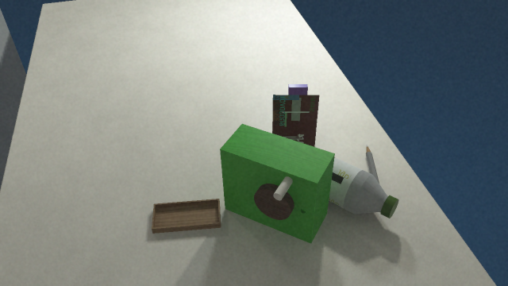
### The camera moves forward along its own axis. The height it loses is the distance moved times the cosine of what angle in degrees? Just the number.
49

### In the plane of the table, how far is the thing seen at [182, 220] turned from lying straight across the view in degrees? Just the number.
5

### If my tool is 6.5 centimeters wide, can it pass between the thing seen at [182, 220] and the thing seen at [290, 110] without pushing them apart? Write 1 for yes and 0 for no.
1

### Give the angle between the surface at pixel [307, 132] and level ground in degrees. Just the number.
90

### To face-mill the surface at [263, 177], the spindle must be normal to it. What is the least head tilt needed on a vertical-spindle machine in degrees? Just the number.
90

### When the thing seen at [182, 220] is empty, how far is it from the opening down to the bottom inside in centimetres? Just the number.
0.8

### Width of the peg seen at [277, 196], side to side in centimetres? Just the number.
1.2

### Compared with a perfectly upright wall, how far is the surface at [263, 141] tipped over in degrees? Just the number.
90

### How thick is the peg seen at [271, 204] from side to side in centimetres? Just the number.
5.4

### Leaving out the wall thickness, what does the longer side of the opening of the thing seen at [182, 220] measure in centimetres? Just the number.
9.4

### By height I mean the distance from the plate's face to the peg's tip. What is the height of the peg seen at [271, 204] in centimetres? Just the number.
1.2

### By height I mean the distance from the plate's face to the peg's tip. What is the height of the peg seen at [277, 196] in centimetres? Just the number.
3.2

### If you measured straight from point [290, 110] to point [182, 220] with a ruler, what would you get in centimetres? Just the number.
23.8

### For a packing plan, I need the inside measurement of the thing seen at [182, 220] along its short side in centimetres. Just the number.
4.3

